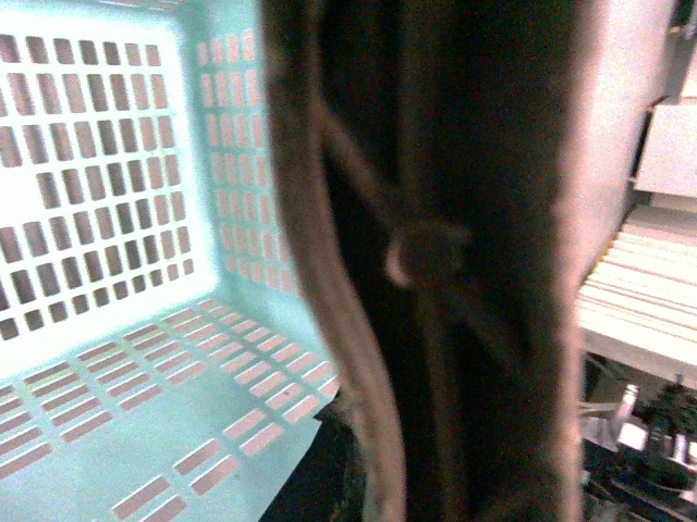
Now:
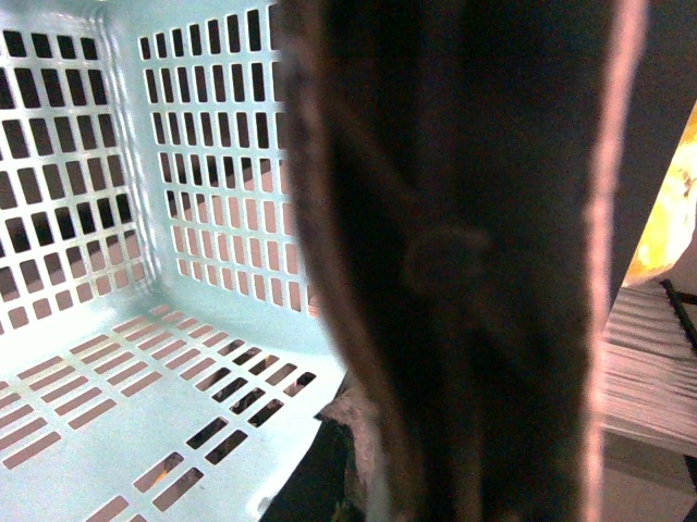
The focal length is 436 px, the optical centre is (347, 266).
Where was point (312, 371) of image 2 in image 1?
out of view
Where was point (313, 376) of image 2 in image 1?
out of view
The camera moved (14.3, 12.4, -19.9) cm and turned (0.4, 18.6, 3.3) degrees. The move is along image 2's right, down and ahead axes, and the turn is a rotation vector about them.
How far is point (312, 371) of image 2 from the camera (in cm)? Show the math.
Same point in image 1: out of view, so can't triangulate
Depth ≈ 27.2 cm
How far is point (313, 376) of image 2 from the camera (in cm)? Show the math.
Same point in image 1: out of view, so can't triangulate
Depth ≈ 27.2 cm
